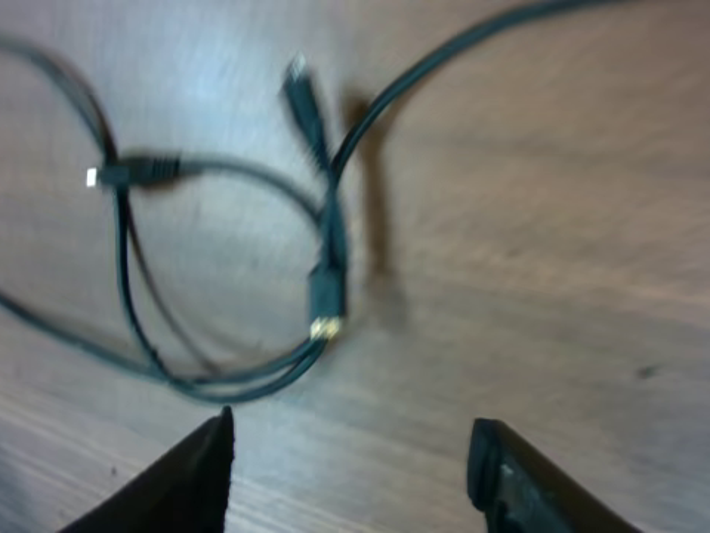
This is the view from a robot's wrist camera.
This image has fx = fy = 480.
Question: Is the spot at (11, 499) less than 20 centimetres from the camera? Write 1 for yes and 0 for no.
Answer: 0

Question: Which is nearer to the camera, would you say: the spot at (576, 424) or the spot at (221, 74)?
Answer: spot at (576, 424)

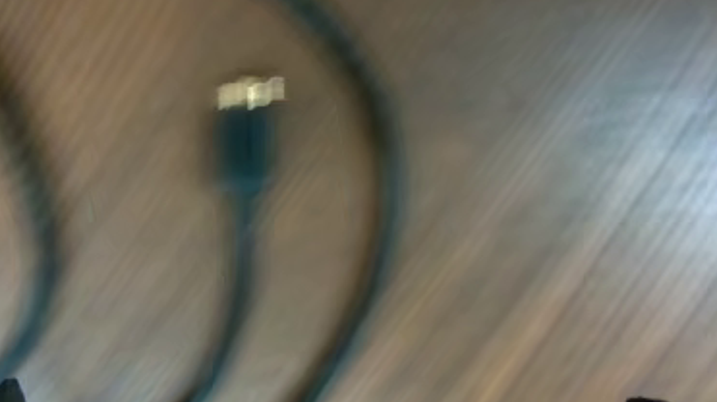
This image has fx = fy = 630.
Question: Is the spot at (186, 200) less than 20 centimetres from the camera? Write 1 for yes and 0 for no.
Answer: 1

